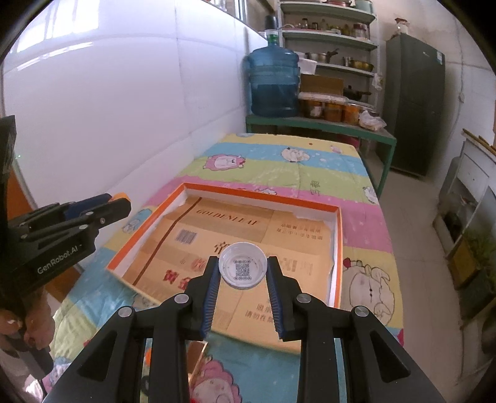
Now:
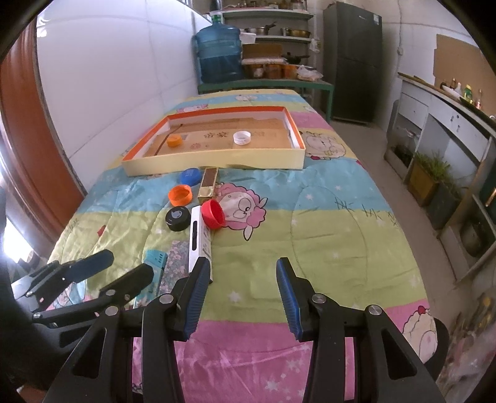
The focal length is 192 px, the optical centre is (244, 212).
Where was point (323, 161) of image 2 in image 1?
hidden
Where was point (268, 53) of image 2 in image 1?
[329, 88]
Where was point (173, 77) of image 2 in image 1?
[212, 110]
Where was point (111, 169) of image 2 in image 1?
[107, 250]
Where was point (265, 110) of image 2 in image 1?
[311, 207]
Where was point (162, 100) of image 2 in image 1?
[192, 142]
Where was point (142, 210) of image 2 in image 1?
hidden
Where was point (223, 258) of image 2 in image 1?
out of view
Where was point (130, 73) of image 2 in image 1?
[145, 112]
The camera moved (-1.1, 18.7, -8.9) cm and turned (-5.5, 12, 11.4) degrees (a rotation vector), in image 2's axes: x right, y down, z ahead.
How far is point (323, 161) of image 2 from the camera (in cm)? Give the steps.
In image 1: hidden, so can't triangulate
Depth ~ 28.3 cm
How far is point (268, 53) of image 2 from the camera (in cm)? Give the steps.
In image 1: (329, 88)
Lens distortion: too large to triangulate
Depth ~ 88.3 cm
